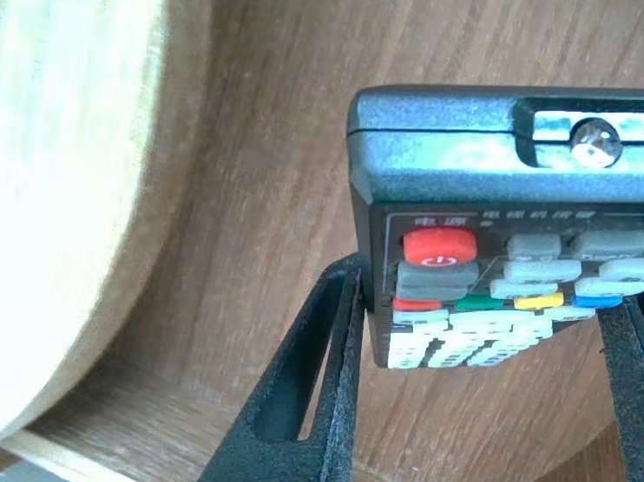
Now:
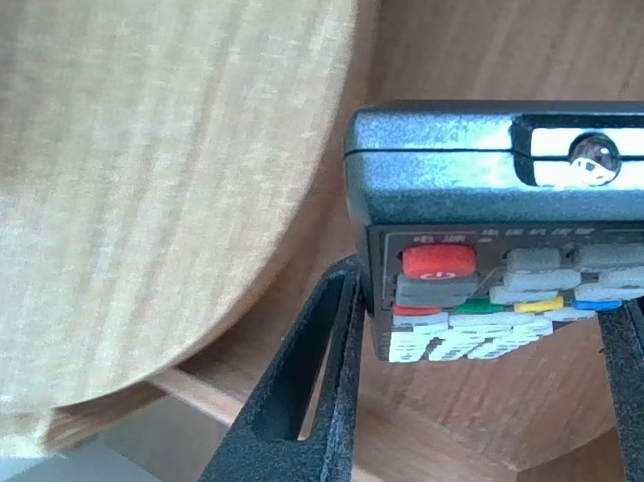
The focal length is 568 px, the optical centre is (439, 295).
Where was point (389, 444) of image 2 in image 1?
out of view
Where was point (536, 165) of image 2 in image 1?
moved
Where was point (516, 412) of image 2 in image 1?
[453, 448]
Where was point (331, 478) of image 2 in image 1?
on the gripper
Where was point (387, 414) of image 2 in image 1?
hidden
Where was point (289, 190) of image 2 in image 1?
[113, 217]
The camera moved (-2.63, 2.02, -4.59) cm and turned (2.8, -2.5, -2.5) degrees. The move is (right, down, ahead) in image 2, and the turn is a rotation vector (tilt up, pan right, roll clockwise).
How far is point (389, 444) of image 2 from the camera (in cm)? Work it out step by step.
In image 1: out of view, so can't triangulate
Depth by eye ≈ 27.3 cm
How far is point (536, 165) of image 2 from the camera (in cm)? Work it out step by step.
In image 1: it moved, so can't triangulate
Depth by eye ≈ 5.8 cm
